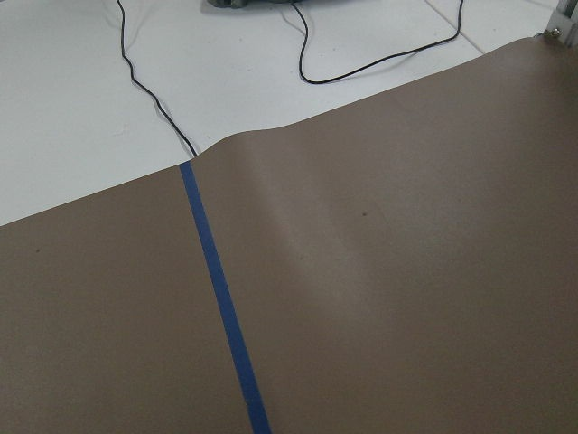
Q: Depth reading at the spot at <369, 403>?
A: Around 9.8 inches.
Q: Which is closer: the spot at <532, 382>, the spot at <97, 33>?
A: The spot at <532, 382>.
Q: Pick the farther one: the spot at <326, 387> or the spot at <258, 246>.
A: The spot at <258, 246>.
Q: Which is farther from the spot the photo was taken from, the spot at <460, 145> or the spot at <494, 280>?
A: The spot at <460, 145>.
